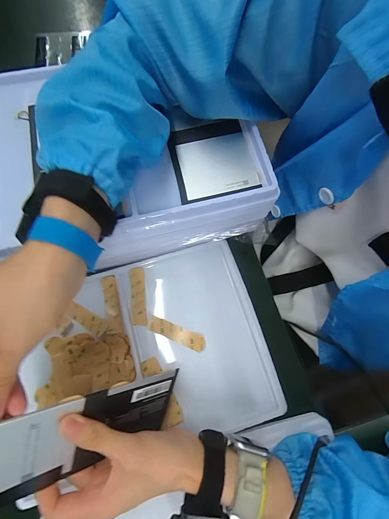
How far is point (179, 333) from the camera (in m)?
0.341
